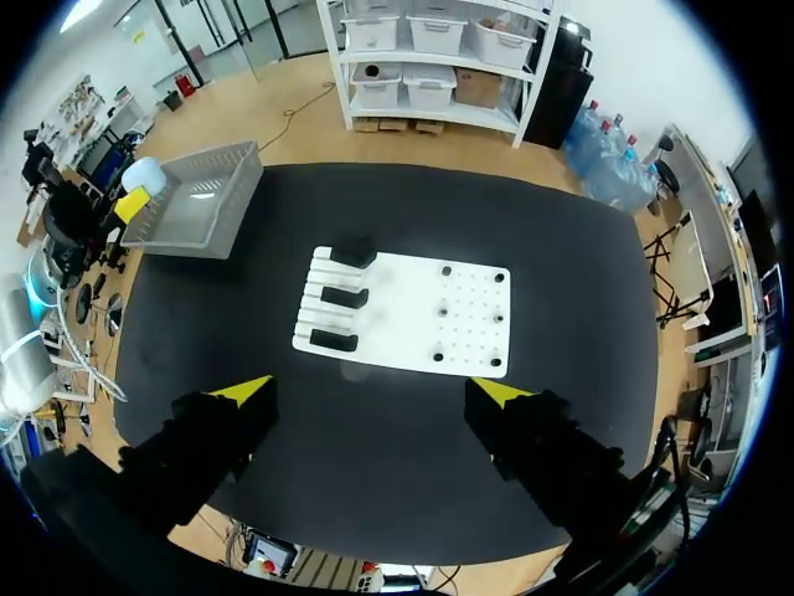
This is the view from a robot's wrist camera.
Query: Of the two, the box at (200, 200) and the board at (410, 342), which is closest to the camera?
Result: The board.
